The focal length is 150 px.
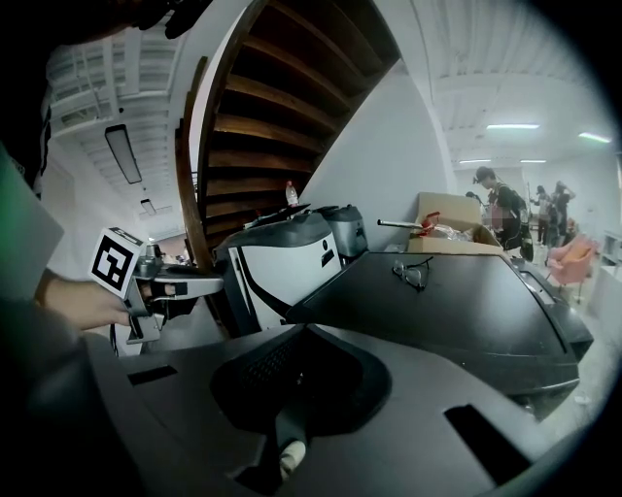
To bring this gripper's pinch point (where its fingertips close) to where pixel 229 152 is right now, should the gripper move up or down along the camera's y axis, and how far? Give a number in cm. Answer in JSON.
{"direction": "up", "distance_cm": 84.6}

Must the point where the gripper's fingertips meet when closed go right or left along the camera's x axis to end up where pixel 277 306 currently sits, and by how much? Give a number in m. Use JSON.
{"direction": "left", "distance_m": 0.135}

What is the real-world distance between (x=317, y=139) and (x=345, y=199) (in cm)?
76.9

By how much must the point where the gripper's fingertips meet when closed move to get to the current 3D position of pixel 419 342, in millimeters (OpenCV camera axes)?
(190, 101, 80)

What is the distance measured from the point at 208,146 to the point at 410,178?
171.5 centimetres

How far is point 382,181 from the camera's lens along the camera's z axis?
4.402 feet

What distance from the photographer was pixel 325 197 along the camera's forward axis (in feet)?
5.831

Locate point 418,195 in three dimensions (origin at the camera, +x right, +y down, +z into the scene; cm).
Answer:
(106.4, -53.8, 119.0)

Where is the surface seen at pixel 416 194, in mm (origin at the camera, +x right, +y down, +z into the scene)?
(1049, -550, 1200)

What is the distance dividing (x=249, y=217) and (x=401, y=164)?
1.876 meters

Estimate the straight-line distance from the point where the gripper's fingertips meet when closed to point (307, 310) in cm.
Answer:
26.5

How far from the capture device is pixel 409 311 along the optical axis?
0.264 metres

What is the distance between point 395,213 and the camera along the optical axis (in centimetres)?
137.9

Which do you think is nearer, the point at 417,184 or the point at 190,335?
the point at 417,184

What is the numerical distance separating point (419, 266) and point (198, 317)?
2504 mm

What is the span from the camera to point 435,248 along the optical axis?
0.587 metres

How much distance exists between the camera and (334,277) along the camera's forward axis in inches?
20.06

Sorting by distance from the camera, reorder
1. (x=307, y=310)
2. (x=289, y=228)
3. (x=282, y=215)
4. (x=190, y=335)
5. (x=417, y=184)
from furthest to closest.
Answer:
(x=190, y=335), (x=417, y=184), (x=282, y=215), (x=289, y=228), (x=307, y=310)

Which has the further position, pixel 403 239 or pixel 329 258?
pixel 403 239

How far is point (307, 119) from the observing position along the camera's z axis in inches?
41.04

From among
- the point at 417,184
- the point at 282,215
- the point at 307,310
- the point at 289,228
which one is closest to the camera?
the point at 307,310

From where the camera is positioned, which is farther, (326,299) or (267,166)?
(267,166)

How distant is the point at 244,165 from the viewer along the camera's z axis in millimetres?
1081

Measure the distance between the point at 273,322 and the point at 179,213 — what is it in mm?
5023

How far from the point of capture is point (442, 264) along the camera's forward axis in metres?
0.396

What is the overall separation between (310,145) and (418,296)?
163.4cm

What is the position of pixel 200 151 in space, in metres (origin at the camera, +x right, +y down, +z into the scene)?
(-0.786, -0.713, 0.791)
